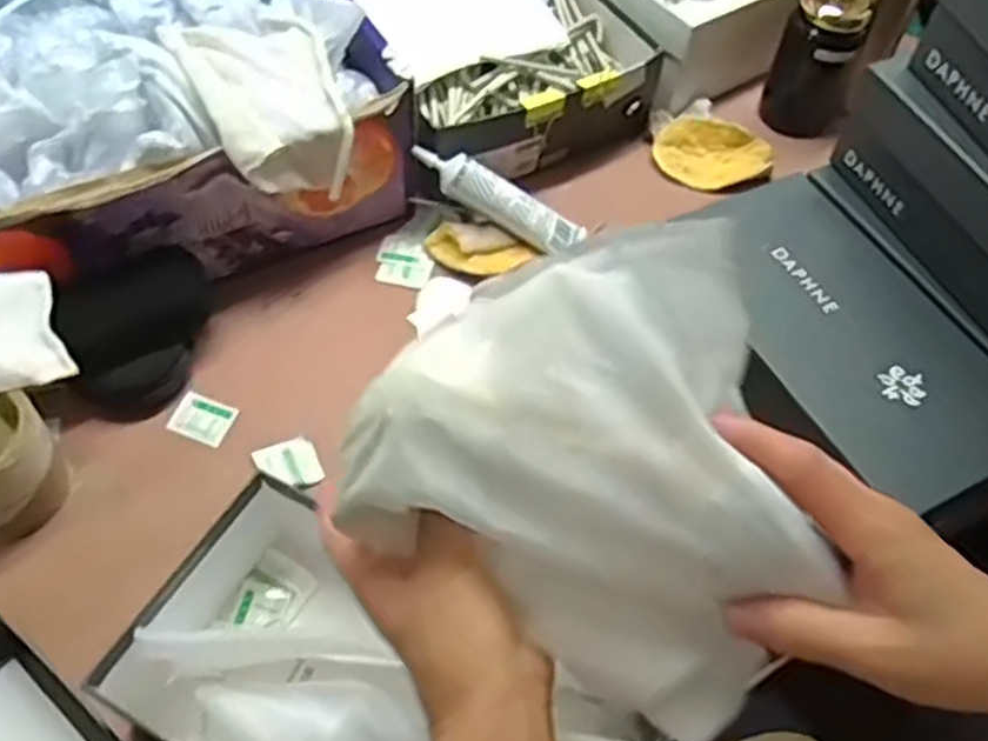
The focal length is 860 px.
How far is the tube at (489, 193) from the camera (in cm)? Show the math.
Edge pixels: (413, 150), (572, 248)
Physical size ≈ 16.5 cm
Size in pixels = √((572 − 413)² + (248 − 150)²) = 187 px
Distance from the camera = focal length × physical size ÷ size in pixels = 860 × 16.5 ÷ 187 = 75.9 cm
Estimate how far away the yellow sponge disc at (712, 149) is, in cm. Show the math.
Edge pixels: (653, 136), (770, 176)
Physical size ≈ 12.3 cm
Size in pixels = √((770 − 653)² + (176 − 136)²) = 124 px
Distance from the camera = focal length × physical size ÷ size in pixels = 860 × 12.3 ÷ 124 = 85.3 cm
